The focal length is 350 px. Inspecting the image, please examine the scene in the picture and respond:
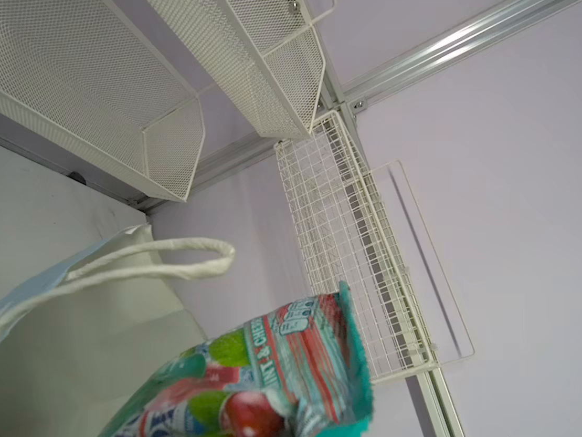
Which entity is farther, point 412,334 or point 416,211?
point 416,211

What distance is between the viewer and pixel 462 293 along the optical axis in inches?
17.40

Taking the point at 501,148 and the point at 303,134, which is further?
the point at 501,148

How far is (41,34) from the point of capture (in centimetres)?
37.6

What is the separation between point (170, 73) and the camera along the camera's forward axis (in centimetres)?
45.2

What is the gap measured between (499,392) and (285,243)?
34.2cm

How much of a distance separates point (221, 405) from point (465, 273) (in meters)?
0.433

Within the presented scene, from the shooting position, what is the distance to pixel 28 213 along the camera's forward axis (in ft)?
1.475

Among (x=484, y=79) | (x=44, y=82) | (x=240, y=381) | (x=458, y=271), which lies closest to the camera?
(x=240, y=381)

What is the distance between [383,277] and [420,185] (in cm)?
14.2

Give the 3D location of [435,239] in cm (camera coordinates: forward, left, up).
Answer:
(47.7, -19.8, -2.8)

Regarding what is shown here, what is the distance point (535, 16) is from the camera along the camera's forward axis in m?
0.525

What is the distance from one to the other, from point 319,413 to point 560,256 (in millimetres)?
457

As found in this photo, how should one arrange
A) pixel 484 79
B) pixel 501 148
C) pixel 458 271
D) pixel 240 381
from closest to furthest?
pixel 240 381, pixel 458 271, pixel 501 148, pixel 484 79

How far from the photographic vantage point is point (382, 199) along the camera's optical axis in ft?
1.721

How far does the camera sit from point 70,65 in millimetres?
409

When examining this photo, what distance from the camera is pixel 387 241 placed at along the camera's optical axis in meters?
0.477

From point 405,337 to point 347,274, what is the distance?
0.388ft

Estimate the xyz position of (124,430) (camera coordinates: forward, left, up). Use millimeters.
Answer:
(97, 47, -57)

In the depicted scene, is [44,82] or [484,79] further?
[484,79]

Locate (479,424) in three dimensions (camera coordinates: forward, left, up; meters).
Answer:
(0.390, -0.218, -0.223)

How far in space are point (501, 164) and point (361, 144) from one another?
0.197m

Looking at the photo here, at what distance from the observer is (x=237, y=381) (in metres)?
0.097
